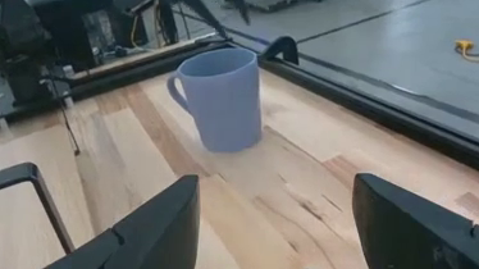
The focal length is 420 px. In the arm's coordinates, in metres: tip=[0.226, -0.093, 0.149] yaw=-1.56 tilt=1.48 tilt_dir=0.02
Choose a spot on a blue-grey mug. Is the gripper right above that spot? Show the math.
Blue-grey mug: at (237, 132)
Spot straight below the gripper: below the image
Offset right in the image ≈ -0.029 m
Offset up in the image ≈ 0.325 m
Image right, in the arm's axes = (cos(yaw), sin(yaw)) = (cos(-1.56), sin(-1.56)) = (0.011, -1.000)
Image up, in the arm's axes = (-sin(yaw), cos(yaw)) = (1.000, 0.011)
Move = offset right · image right + offset up · image up = -0.029 · (0.011, -1.000) + 0.325 · (1.000, 0.011) = (0.325, 0.033) m
Goal = tip + move = (0.226, -0.093) + (0.325, 0.033) = (0.551, -0.060) m
Distance to move = √(0.325² + 0.033²) = 0.327 m
Lined up (within 0.02 m)? 0.327 ≥ 0.02, so no
